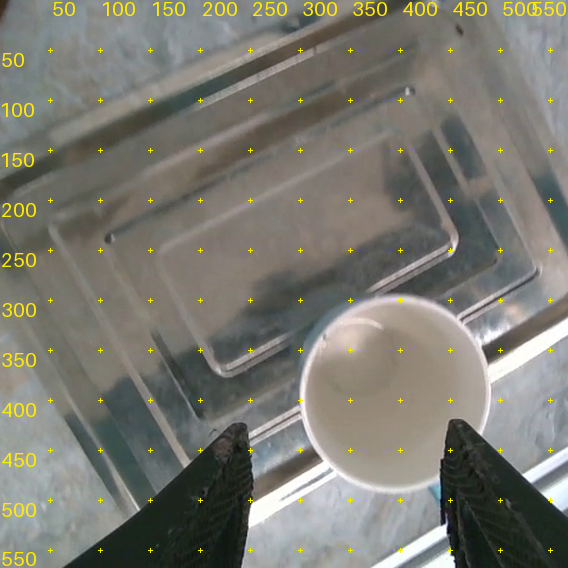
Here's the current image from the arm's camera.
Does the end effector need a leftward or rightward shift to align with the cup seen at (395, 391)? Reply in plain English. From the hand's current position, the cup seen at (395, 391) is to the right.
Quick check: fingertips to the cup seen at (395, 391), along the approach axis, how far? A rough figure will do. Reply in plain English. The approach depth from the fingertips to the cup seen at (395, 391) is about 0.15 meters.
